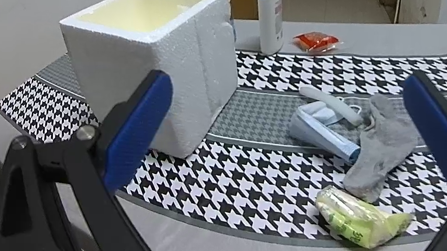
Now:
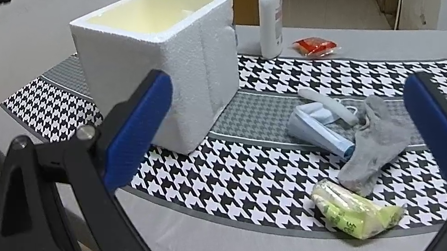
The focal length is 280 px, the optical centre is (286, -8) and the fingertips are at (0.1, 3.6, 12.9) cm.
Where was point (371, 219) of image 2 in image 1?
[379, 228]
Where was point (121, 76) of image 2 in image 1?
[114, 76]
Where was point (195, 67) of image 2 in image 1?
[192, 65]
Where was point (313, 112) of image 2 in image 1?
[315, 112]
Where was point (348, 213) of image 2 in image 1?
[354, 222]
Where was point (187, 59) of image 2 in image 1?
[183, 57]
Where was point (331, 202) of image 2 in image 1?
[336, 211]
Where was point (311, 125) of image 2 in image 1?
[313, 126]
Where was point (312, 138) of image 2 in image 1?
[314, 140]
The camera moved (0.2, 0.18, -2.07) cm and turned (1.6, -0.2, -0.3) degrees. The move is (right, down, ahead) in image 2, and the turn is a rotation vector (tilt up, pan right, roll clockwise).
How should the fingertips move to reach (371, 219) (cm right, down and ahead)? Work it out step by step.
In image 1: (379, 228)
Lens distortion: too large to triangulate
Depth ≈ 17.5 cm
Right of the camera ≈ 7.4 cm
Down from the camera ≈ 19.8 cm
Offset = (right, down, depth) − fingertips = (7.4, 19.8, 17.5) − (0.1, 3.6, 12.9) = (7.3, 16.2, 4.6) cm
Between the fingers? no
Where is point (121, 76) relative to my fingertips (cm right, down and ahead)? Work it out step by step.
In image 1: (114, 76)
Lens distortion: too large to triangulate
Depth ≈ 27.3 cm
Right of the camera ≈ -19.2 cm
Down from the camera ≈ 9.8 cm
Offset = (right, down, depth) − fingertips = (-19.2, 9.8, 27.3) − (0.1, 3.6, 12.9) = (-19.3, 6.2, 14.4) cm
Between the fingers? no
